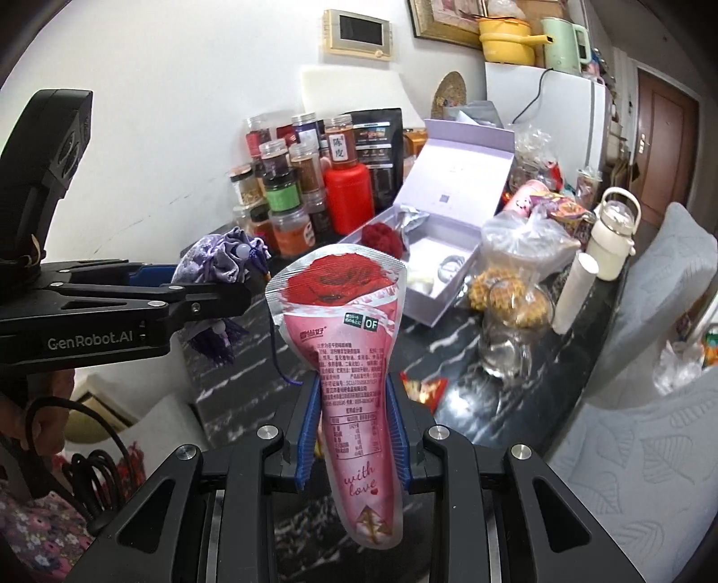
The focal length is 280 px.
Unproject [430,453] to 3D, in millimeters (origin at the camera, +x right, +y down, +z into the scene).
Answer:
(23, 43, 71)

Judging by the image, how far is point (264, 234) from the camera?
1.889 ft

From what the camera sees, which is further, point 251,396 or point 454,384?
point 251,396

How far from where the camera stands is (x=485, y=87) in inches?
32.93

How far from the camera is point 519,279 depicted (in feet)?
1.22

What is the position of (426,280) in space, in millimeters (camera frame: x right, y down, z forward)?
(122, -44, 449)

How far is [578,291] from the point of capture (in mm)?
295

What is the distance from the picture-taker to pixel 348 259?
5.55 inches

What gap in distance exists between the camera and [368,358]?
0.12m

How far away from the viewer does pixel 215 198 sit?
588 millimetres

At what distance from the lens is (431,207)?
0.54 meters

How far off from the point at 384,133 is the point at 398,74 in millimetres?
365

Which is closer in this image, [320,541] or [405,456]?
[405,456]

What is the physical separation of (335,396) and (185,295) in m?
0.08

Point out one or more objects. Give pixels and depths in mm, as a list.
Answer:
- pink rose-printed packet [354,340]: 121 mm

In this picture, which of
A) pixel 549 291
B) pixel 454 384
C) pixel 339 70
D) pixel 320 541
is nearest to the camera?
pixel 320 541

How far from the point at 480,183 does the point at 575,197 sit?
43.1cm

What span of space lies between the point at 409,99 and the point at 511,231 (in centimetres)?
65.2
